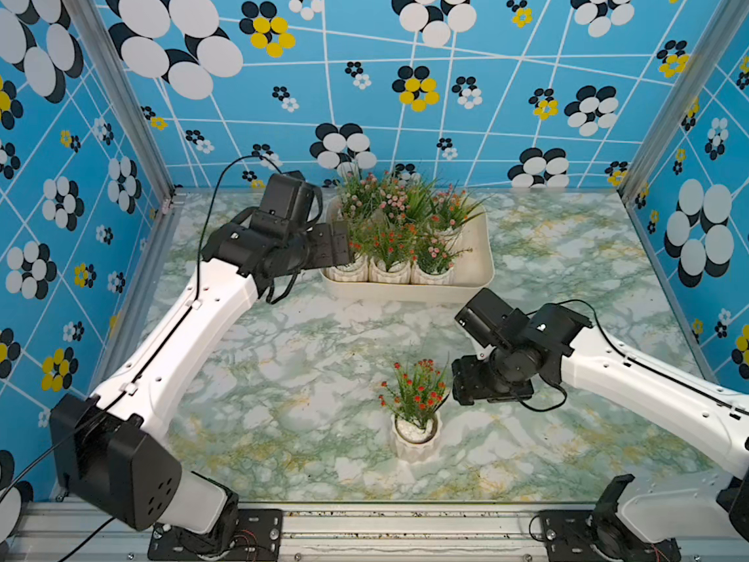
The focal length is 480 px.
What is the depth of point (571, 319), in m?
0.570
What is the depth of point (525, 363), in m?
0.567
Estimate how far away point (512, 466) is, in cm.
82.2
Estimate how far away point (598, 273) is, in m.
1.067
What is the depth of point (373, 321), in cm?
99.7
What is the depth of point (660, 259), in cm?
114.0
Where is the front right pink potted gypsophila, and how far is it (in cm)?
(409, 203), 99.8 cm
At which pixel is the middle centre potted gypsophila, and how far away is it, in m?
(434, 250), 0.932 m
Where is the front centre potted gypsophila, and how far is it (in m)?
(415, 397), 0.738 m
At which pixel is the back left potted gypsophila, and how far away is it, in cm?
(362, 198), 102.8 cm
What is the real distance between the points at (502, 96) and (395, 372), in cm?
65.0
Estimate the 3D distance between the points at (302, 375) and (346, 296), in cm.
18.6
